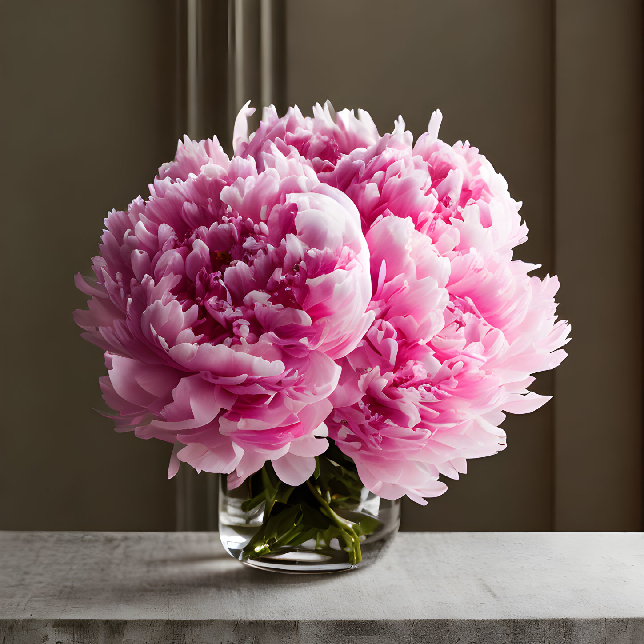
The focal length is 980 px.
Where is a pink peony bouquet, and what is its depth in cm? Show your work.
Location: (322, 303)
Edge pixels: (78, 284), (565, 322)
Size in pixels = √((565 − 78)² + (322 − 284)²) = 488 px
Physical size ≈ 28.0 cm
Distance = focal length × physical size / size in pixels = 980 × 28.0 / 488 = 56.2 cm
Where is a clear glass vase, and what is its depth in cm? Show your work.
Location: (306, 520)
Edge pixels: (219, 521), (399, 517)
Size in pixels = √((399 − 219)² + (521 − 517)²) = 180 px
Physical size ≈ 11.8 cm
Distance = focal length × physical size / size in pixels = 980 × 11.8 / 180 = 64.2 cm
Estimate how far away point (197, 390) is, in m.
0.55
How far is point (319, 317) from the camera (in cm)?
54.0
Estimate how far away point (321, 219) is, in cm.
53.5
